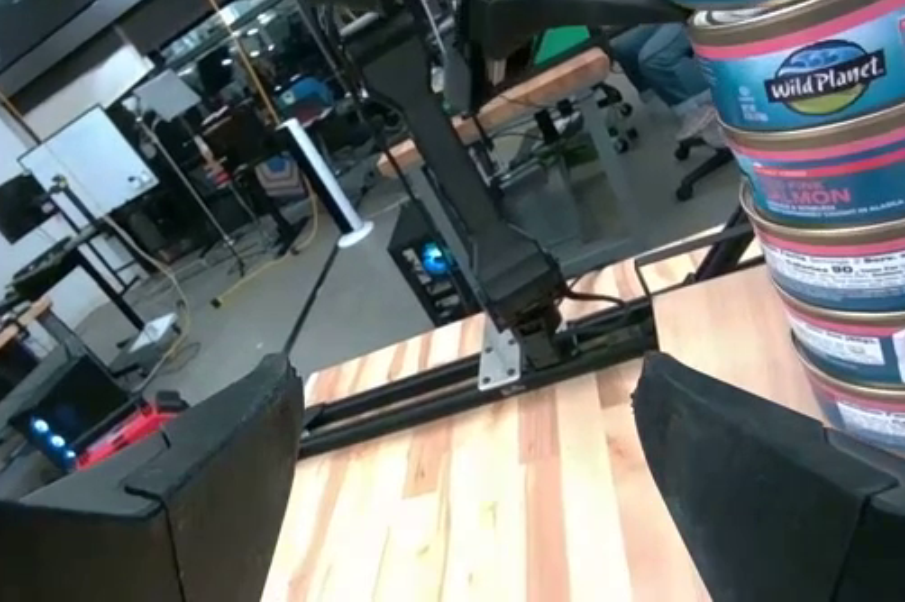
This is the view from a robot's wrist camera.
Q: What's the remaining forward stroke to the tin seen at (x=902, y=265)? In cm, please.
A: Around 9.8 centimetres
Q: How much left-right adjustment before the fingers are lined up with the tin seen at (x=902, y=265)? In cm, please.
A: 16.3 centimetres to the right
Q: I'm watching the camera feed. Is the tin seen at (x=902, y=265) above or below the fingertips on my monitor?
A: Above
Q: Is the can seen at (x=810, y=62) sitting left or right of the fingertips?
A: Right
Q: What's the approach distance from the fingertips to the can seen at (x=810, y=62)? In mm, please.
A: Around 96 millimetres
